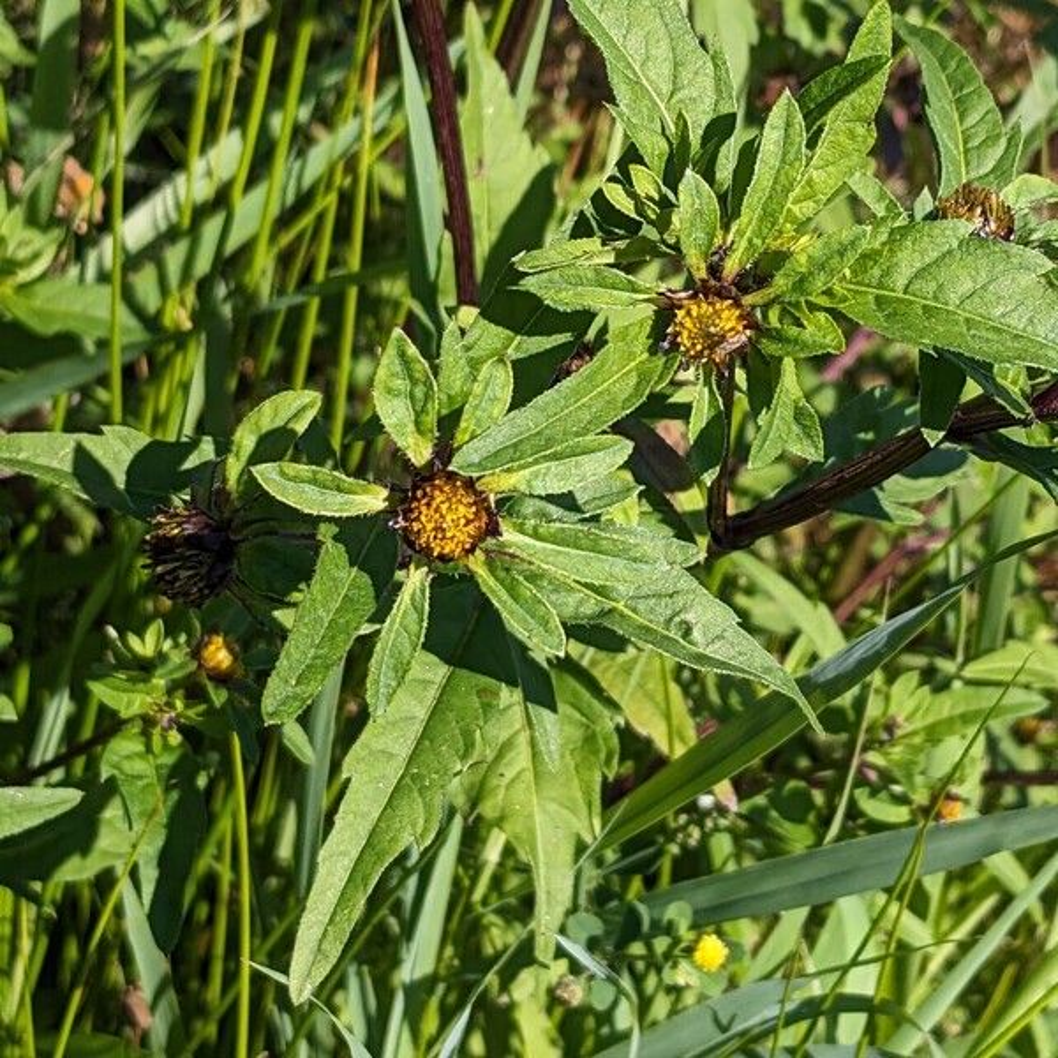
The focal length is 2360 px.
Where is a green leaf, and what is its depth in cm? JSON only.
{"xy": [399, 776], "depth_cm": 36.6}
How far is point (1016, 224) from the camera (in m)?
0.388
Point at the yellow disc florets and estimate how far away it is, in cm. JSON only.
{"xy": [445, 517], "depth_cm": 35.4}
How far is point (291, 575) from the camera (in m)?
0.375
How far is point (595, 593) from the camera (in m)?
0.355
